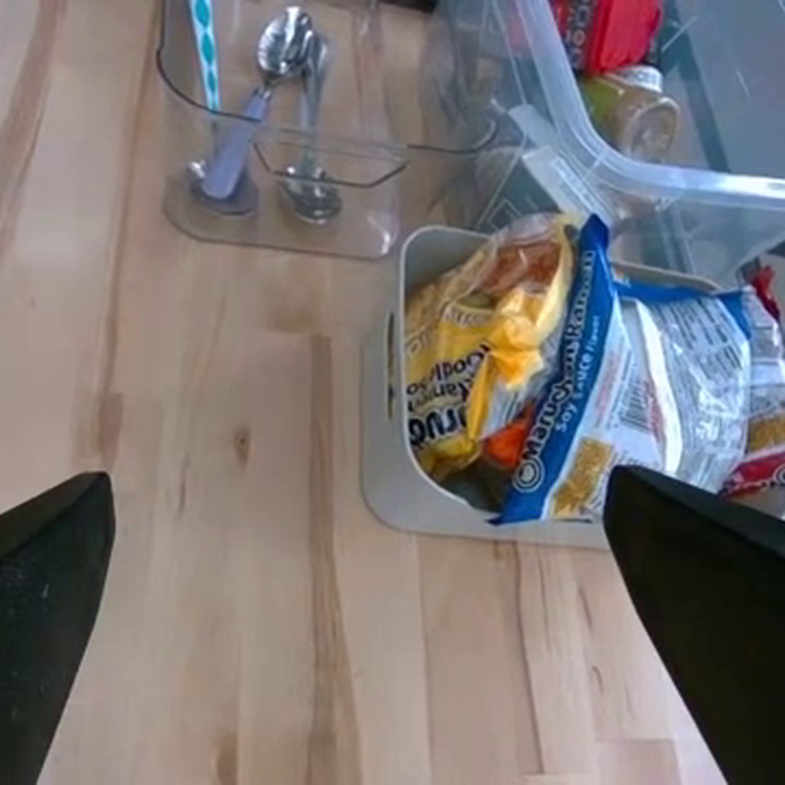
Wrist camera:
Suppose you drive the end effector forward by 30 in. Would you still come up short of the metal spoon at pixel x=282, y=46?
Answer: No
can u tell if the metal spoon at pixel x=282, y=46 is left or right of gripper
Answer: left
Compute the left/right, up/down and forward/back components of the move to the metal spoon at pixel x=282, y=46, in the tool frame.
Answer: Left 1.2 in; up 4.1 in; forward 17.0 in
